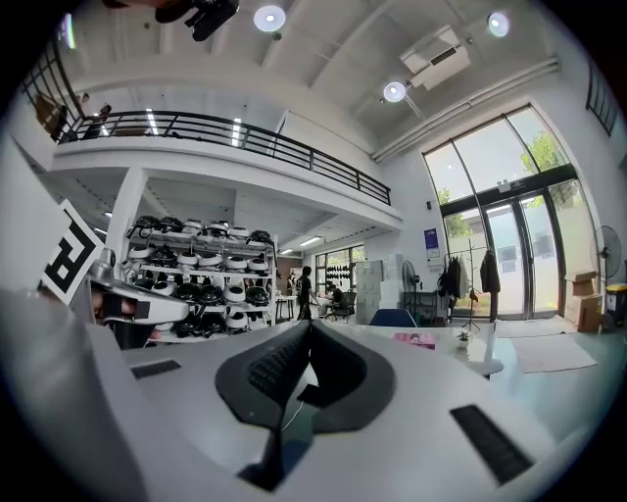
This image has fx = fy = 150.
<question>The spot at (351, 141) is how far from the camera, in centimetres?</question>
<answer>The camera is 374 centimetres from the spot at (351, 141).</answer>
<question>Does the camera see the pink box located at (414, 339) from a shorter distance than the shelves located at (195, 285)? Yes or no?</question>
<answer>Yes.</answer>
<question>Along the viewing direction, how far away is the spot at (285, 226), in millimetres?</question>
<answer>Depth: 4464 millimetres.</answer>
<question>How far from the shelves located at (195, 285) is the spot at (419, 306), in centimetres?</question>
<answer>~447 centimetres</answer>
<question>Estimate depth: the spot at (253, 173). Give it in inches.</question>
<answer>Roughly 72 inches from the viewpoint.</answer>
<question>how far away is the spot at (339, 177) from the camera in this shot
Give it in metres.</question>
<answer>It's roughly 3.17 metres from the lens.</answer>
